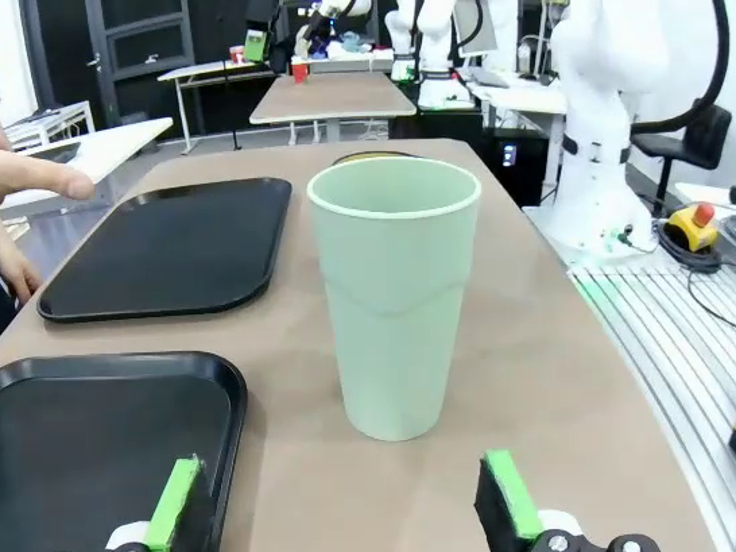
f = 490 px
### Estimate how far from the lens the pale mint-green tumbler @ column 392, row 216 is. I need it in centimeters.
About 20.7 centimeters

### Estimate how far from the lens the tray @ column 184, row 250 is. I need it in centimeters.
About 54.8 centimeters

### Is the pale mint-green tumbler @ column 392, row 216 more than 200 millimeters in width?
Nope

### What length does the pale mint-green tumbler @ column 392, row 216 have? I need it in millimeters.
About 171 millimeters

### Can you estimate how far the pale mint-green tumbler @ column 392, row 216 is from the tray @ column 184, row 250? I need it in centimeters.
About 40.2 centimeters

